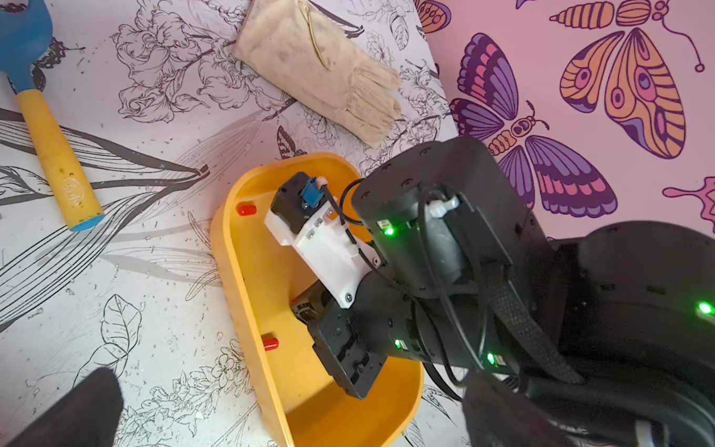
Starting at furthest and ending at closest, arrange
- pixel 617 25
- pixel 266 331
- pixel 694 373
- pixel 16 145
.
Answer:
1. pixel 617 25
2. pixel 266 331
3. pixel 16 145
4. pixel 694 373

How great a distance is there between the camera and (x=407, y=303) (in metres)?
0.239

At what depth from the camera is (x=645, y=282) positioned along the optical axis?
176mm

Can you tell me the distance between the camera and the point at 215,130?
1.084 ft

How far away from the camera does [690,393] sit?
15.4cm

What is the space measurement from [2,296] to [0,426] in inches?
2.99

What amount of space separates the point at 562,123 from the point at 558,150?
3.9cm

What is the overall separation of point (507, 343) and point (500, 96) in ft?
1.774

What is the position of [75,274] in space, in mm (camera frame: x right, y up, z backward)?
(-211, -37, -236)

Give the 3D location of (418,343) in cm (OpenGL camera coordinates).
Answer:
(3.4, -6.8, -23.5)

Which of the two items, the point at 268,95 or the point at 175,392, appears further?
the point at 268,95

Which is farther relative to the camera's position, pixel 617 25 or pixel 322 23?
pixel 617 25

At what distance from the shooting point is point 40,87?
0.759ft

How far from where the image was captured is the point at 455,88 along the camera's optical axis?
0.686 meters

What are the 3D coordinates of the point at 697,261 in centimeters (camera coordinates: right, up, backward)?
(13.8, -1.3, -17.7)

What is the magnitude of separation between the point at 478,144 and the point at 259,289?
23.5 cm

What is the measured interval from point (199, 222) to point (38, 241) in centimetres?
12.0

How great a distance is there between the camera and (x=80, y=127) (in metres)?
0.248

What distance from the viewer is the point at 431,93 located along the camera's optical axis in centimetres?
61.1

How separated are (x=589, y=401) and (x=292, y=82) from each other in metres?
0.363

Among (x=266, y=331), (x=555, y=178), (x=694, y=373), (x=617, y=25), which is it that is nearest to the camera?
(x=694, y=373)

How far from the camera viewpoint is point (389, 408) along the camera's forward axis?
35.9 cm

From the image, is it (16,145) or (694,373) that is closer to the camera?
(694,373)
